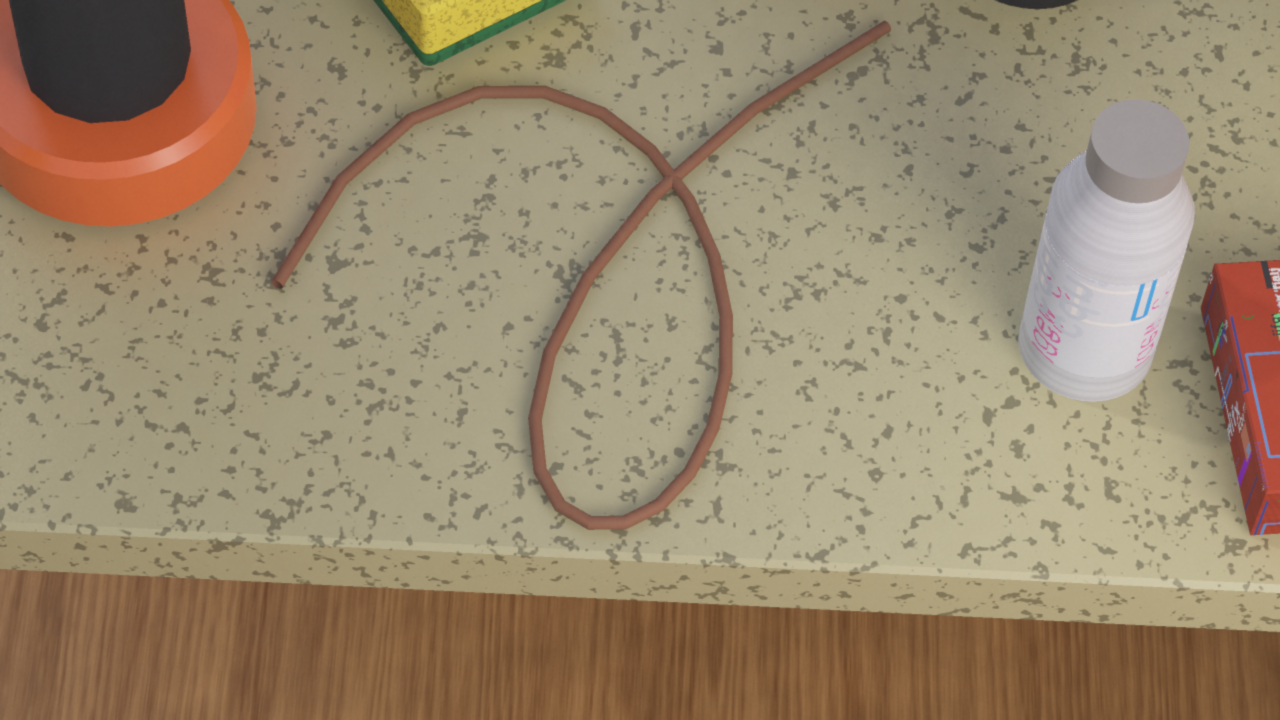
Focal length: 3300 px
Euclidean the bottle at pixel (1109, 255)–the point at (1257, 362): 8 cm
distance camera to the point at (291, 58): 116 cm
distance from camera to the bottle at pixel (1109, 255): 102 cm
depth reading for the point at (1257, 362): 107 cm
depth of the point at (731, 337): 110 cm
